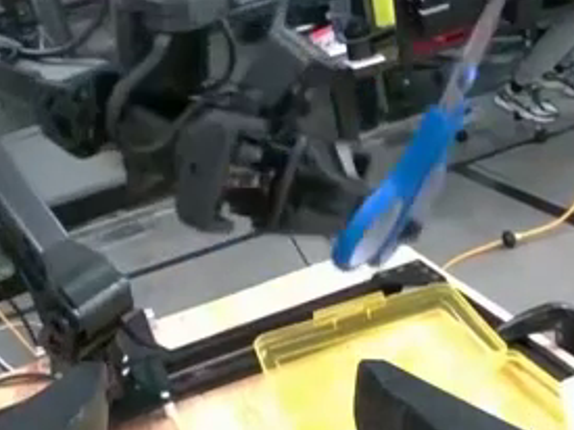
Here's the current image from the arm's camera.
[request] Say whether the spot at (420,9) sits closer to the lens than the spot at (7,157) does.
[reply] No.
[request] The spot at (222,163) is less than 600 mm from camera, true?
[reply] Yes.
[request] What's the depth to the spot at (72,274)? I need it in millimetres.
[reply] Approx. 609 mm.
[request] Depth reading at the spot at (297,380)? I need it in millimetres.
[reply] Approx. 671 mm.
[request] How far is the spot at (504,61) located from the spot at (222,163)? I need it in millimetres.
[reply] Approx. 3538 mm.
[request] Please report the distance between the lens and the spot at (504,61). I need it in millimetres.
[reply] Approx. 3670 mm.
